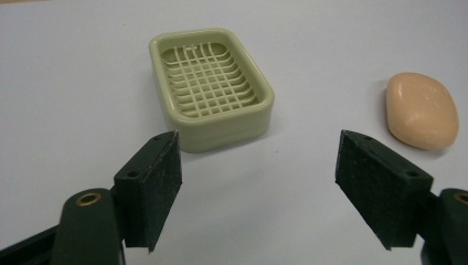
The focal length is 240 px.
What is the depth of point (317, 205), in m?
0.166
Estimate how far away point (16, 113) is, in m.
0.198
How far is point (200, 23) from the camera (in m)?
0.311
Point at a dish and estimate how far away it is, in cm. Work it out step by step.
Location: (211, 86)
Edge pixels: (162, 99), (260, 72)
Size in pixels = √((260 − 162)² + (99 − 72)²) = 102 px
Real size ≈ 8.4 cm
Depth = focal length × real size / size in pixels = 240 × 8.4 / 102 = 19.8 cm
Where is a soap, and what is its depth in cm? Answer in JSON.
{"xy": [422, 110], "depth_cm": 20.3}
